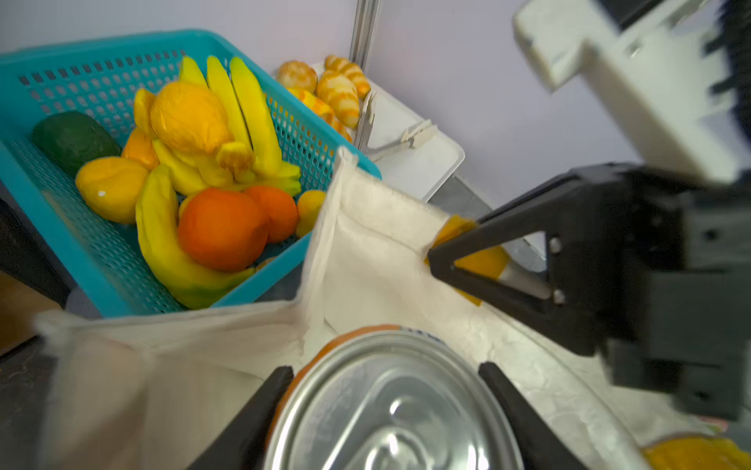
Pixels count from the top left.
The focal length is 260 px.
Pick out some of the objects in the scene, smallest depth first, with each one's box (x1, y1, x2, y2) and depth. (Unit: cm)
1. orange fruit: [178, 188, 270, 272], 23.5 cm
2. yellow banana: [136, 164, 255, 309], 25.1 cm
3. yellow lemon: [149, 81, 234, 155], 25.5 cm
4. yellow lemon: [75, 157, 149, 224], 26.6 cm
5. orange fruit: [243, 186, 299, 243], 30.0 cm
6. yellow banana: [153, 139, 208, 196], 31.1 cm
7. yellow banana: [179, 56, 207, 87], 31.5 cm
8. yellow lemon: [295, 190, 325, 238], 32.8 cm
9. yellow banana: [230, 57, 282, 177], 34.2 cm
10. bread roll: [289, 89, 352, 143], 47.1 cm
11. bread roll: [277, 61, 317, 93], 48.0 cm
12. white plastic tray: [312, 63, 465, 201], 49.6 cm
13. bread roll: [316, 70, 360, 129], 50.2 cm
14. metal tongs: [354, 90, 438, 162], 50.4 cm
15. bread roll: [325, 55, 371, 100], 56.2 cm

